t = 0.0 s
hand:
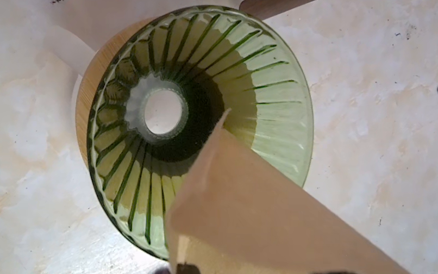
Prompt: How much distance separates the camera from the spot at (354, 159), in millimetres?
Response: 378 mm.

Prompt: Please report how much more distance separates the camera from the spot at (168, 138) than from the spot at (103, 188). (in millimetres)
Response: 78 mm.

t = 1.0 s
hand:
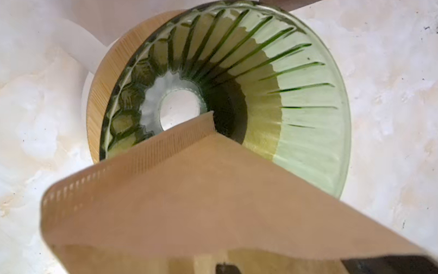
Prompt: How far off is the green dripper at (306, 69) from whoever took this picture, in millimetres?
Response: 148 mm.

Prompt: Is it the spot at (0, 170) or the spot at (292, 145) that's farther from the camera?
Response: The spot at (0, 170).

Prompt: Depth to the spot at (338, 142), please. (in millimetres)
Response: 152 mm.

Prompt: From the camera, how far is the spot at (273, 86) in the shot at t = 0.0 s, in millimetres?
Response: 169 mm.

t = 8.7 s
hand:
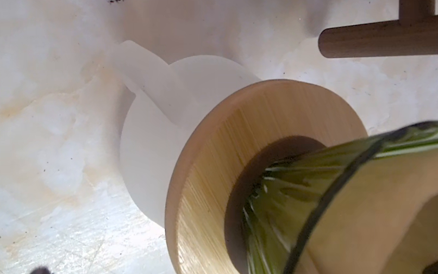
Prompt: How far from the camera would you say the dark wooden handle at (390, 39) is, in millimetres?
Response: 213 mm.

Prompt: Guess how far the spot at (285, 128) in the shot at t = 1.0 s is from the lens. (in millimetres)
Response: 172 mm.

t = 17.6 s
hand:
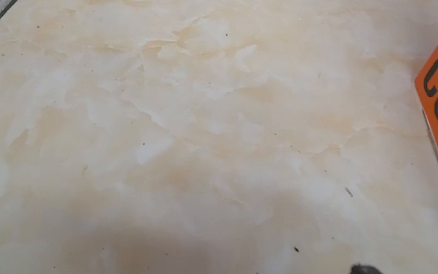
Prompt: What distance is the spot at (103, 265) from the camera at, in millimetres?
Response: 173 mm.

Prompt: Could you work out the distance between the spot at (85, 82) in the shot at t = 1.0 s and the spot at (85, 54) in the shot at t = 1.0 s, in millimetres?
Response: 18 mm.

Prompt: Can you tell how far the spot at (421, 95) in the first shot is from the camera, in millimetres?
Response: 401 mm.

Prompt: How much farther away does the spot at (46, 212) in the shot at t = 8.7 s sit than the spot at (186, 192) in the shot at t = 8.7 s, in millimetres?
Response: 77 mm.

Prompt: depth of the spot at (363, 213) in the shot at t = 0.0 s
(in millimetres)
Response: 393 mm.

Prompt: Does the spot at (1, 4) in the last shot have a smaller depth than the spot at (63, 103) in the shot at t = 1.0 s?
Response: Nope.

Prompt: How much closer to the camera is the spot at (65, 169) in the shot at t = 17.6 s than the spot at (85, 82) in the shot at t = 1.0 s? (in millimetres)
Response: 48 mm.

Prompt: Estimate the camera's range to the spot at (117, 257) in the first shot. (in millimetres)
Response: 295 mm.

